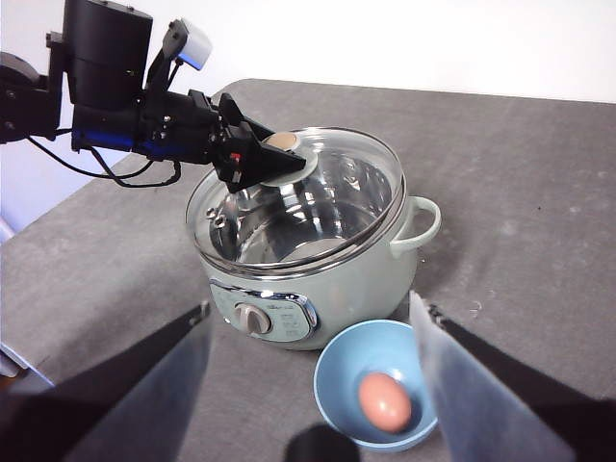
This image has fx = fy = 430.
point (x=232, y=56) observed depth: 1089 millimeters
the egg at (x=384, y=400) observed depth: 388 millimeters
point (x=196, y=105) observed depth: 384 millimeters
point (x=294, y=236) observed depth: 558 millimeters
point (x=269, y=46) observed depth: 1011 millimeters
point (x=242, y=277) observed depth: 398 millimeters
